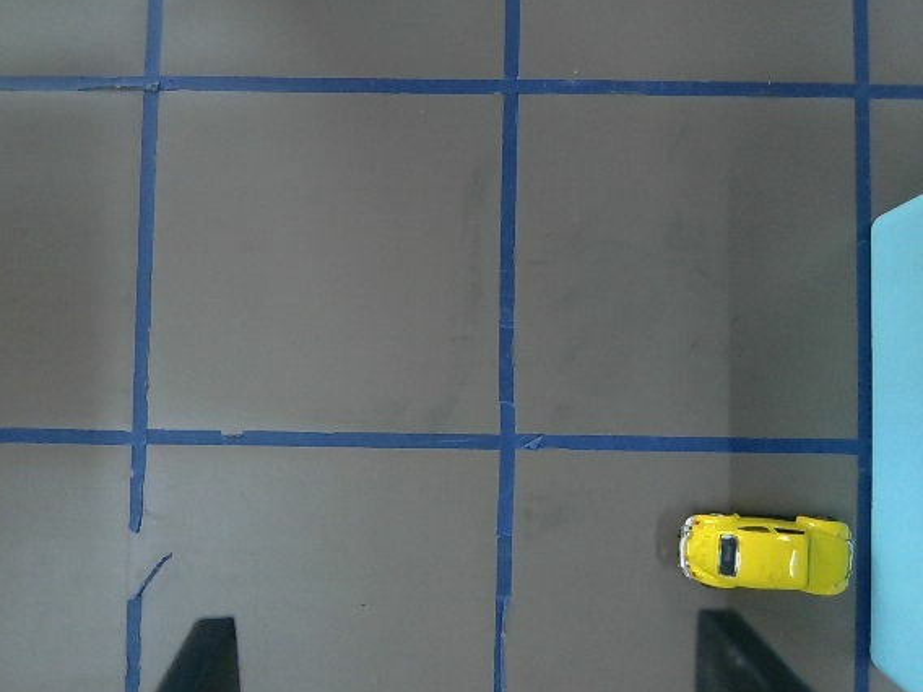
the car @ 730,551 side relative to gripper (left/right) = Right.
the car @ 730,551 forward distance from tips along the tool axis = 30 cm.
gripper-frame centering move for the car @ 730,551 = Right: 19 cm, then down: 9 cm.
